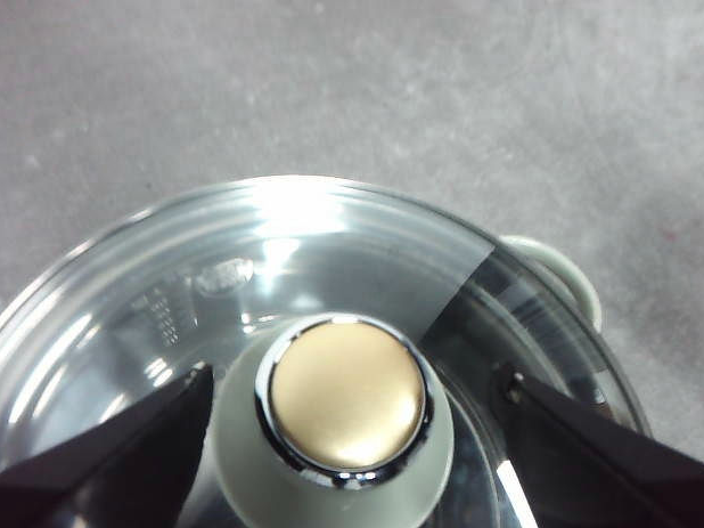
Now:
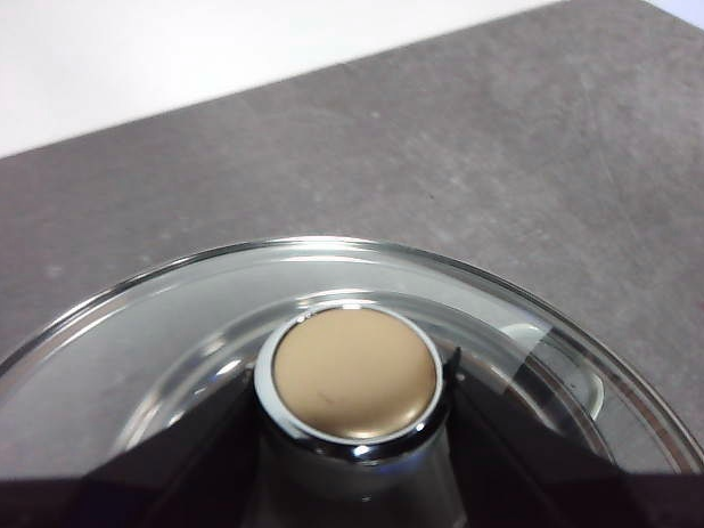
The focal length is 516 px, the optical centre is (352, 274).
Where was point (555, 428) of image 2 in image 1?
moved
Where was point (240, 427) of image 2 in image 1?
on the gripper
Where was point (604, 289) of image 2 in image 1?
[569, 214]
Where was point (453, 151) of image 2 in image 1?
[409, 55]
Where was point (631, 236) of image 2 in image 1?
[597, 159]
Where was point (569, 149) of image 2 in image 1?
[533, 63]
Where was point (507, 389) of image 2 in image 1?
moved
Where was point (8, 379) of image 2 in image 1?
out of view
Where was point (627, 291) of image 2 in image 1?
[592, 217]
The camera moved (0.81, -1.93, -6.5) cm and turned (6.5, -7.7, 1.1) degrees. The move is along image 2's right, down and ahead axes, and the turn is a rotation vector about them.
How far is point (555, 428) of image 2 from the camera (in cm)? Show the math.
In image 1: it moved, so can't triangulate
Estimated depth ≈ 15.7 cm
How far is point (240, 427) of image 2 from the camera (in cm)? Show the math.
In image 1: it moves with the camera, so can't triangulate
Estimated depth ≈ 10.4 cm
